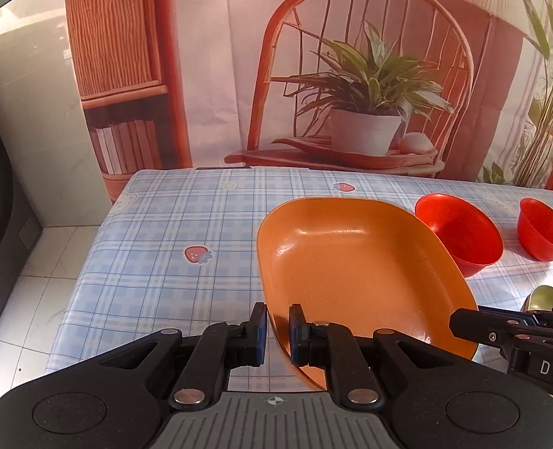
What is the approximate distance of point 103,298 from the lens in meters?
0.257

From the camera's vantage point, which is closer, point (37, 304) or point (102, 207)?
point (37, 304)

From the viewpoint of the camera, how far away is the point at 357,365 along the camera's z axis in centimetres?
7.1

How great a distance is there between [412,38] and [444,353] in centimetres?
51.0

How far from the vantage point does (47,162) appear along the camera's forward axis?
0.869m

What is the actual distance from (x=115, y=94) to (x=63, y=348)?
1.361 ft

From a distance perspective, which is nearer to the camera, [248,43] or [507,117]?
[248,43]

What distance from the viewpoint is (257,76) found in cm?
44.1

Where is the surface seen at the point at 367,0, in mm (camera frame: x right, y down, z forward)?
(142, -355, 348)

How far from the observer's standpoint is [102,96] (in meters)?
0.422

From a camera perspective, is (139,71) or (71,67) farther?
(71,67)

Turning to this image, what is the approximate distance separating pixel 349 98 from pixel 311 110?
0.070m

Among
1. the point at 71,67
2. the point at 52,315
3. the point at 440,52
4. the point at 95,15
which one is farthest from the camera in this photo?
the point at 52,315

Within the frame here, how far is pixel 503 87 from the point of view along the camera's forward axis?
17.11 inches

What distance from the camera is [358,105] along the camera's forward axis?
0.478 metres

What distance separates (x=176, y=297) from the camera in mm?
265

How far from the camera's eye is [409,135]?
1.724ft

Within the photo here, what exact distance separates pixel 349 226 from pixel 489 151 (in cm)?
58.7

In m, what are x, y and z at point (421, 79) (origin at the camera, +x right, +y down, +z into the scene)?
(0.262, -0.266, 0.441)

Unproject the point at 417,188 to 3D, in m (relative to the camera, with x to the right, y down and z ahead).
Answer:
(0.223, -0.059, 0.429)

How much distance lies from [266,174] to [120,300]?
0.895 ft

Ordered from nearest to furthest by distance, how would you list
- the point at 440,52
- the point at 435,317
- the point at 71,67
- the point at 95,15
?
the point at 435,317, the point at 95,15, the point at 440,52, the point at 71,67

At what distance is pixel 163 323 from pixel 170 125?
365 mm
